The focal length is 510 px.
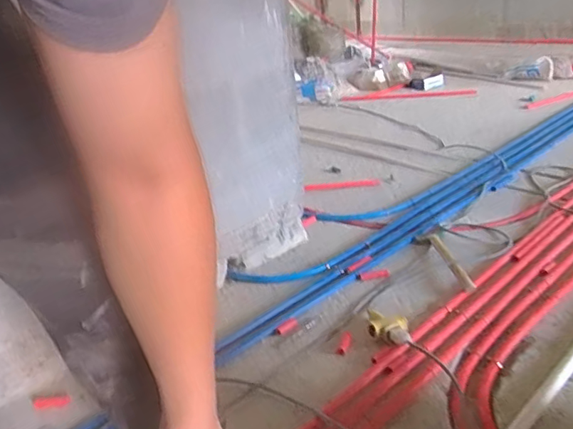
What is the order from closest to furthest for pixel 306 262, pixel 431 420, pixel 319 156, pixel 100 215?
pixel 100 215
pixel 431 420
pixel 306 262
pixel 319 156

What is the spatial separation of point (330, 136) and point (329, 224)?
120.0 cm

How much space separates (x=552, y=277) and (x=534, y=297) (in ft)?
0.315

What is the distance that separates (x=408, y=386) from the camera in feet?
3.478

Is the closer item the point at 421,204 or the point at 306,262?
the point at 306,262

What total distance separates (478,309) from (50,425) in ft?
3.221

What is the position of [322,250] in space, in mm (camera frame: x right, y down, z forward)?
(111, 111, 1589)

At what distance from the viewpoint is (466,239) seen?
150.7 centimetres

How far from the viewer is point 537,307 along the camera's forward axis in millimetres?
1243

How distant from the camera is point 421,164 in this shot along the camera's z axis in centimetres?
217.3

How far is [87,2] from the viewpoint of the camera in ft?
0.761

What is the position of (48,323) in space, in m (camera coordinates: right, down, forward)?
(-0.232, 0.106, 0.493)

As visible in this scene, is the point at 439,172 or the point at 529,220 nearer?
the point at 529,220

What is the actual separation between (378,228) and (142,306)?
1328 millimetres

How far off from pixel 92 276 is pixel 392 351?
834 mm

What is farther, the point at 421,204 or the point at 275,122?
the point at 421,204

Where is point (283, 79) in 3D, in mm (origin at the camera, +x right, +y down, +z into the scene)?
(-8, -377, 1411)

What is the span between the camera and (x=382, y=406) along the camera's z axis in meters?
1.011

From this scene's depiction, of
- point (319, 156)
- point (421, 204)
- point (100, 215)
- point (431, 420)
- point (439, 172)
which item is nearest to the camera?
point (100, 215)

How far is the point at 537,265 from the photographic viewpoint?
54.65 inches

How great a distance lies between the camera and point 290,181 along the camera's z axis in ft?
4.893

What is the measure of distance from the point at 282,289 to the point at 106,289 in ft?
3.229

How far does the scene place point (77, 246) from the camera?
1.388ft
